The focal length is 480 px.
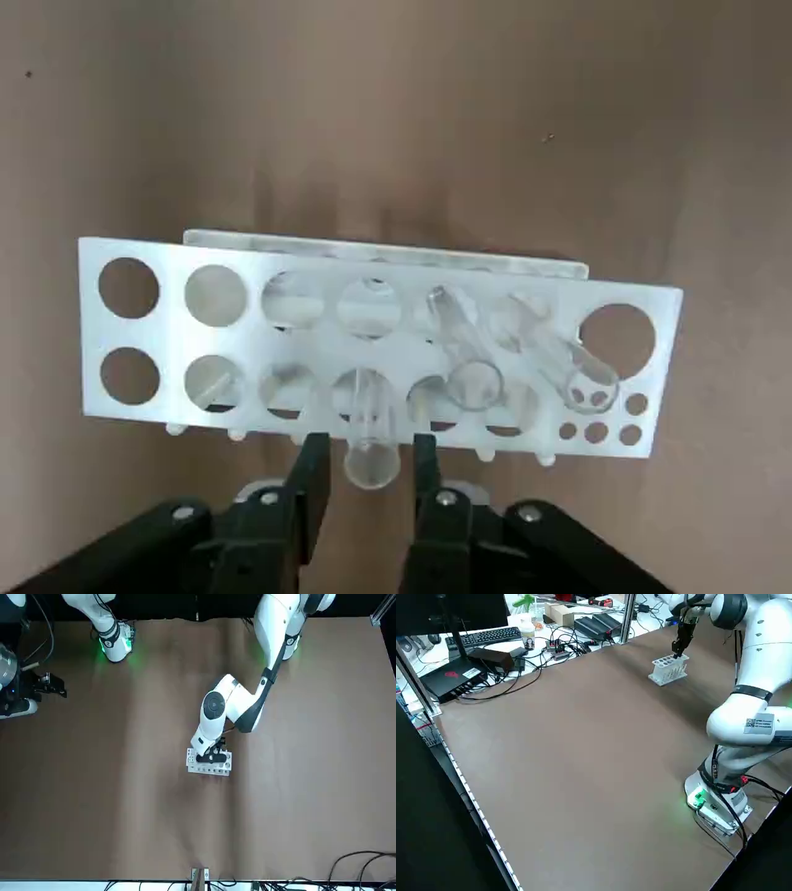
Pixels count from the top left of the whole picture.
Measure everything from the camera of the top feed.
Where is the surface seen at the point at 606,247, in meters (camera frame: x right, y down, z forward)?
(0.117, -0.031, 0.268)

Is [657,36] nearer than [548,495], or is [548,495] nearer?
[657,36]

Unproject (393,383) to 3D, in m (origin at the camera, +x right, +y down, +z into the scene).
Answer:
(-0.002, 0.030, 0.180)

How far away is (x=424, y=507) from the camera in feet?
0.346

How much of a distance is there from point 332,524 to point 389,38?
28.4 cm

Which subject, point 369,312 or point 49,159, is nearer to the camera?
point 369,312

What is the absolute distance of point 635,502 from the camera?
0.299 m

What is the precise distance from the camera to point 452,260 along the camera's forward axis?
26.6cm

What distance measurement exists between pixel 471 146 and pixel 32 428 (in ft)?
1.013

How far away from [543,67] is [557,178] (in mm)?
58

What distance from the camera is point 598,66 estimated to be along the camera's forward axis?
9.83 inches

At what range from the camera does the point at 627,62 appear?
249 millimetres

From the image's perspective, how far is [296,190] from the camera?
0.262 m

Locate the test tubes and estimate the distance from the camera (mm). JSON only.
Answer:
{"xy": [476, 367], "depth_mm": 170}

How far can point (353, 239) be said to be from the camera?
0.267 metres

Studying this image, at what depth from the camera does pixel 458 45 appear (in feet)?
0.813

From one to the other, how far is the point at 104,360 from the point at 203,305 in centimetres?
4.5

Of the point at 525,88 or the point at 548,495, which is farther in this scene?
the point at 548,495
